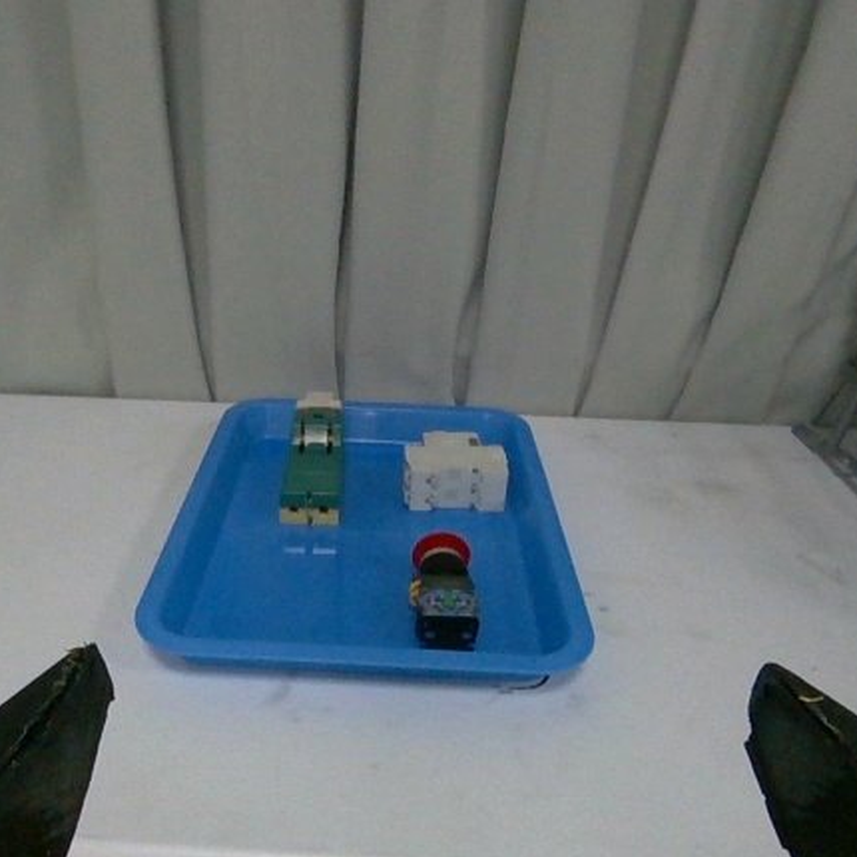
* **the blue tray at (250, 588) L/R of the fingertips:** Left.
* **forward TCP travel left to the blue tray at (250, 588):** 0.348 meters.
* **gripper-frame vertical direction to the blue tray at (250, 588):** Down.
